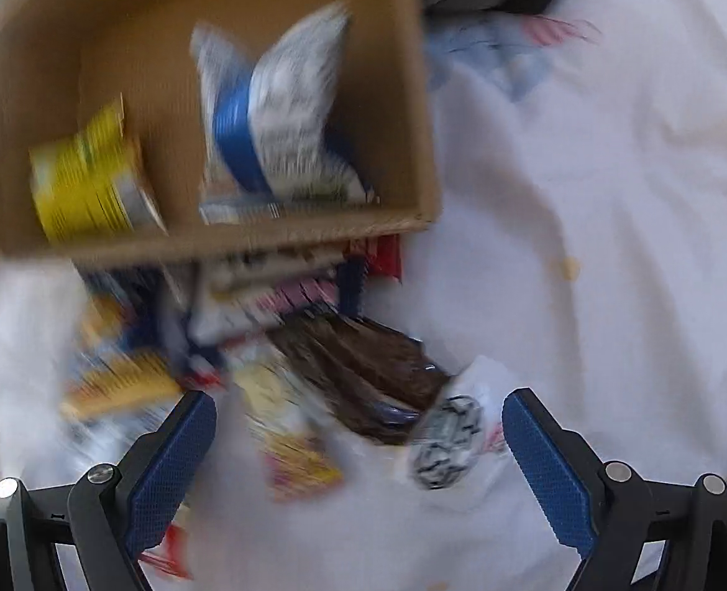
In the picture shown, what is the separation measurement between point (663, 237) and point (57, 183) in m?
0.350

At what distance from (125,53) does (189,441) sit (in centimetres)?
28.1

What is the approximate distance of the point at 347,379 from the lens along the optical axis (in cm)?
17.2

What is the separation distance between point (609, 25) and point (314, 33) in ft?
0.634

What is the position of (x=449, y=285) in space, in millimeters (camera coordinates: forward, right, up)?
(179, 41, 5)

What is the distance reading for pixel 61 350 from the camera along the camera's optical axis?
23.2cm

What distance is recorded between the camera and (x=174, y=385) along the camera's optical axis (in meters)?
0.177

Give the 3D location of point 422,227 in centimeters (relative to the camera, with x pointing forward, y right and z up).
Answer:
(10.7, 1.7, 1.9)

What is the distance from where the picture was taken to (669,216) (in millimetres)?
150

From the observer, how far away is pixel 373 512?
0.170m

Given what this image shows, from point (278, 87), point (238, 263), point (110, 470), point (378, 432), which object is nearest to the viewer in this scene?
point (110, 470)

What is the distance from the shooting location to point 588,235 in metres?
0.158

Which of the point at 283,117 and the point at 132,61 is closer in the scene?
the point at 283,117

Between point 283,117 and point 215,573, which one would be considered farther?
point 215,573

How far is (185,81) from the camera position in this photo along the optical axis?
0.661 feet

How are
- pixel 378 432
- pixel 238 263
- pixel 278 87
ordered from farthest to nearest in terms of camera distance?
pixel 238 263
pixel 378 432
pixel 278 87

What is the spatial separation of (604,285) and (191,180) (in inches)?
9.33

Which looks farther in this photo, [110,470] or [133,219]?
[133,219]

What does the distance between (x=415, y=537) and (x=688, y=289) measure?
7.26 inches

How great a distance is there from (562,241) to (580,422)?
3.38 inches

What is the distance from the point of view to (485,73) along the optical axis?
190 mm

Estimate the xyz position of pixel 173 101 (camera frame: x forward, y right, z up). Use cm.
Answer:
(20.6, -12.5, 12.7)

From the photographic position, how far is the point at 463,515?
160mm
